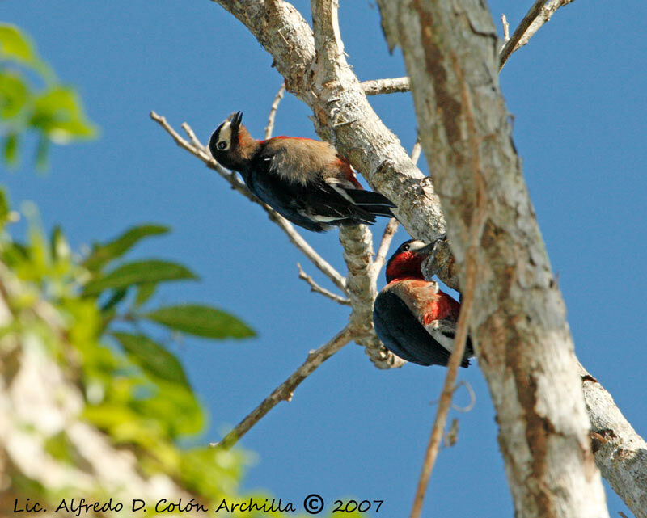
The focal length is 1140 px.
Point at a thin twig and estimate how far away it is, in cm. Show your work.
Location: (251, 197)
Edges: (152, 111), (344, 284)
Span in the image = √((344 − 152)² + (284 − 111)²) = 258 px
Real span ≈ 24.8 cm
Depth = focal length × real span ÷ span in the image = 1140 × 24.8 ÷ 258 = 109.6 cm
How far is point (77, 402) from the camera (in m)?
0.522
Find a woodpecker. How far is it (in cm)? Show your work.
Location: (298, 178)
Edges: (212, 136), (391, 216)
Span in the image = √((391 − 212)² + (216 − 136)²) = 196 px
Real span ≈ 18.0 cm
Depth = focal length × real span ÷ span in the image = 1140 × 18.0 ÷ 196 = 104.7 cm
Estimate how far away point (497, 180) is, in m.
0.595
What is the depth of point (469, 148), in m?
0.595
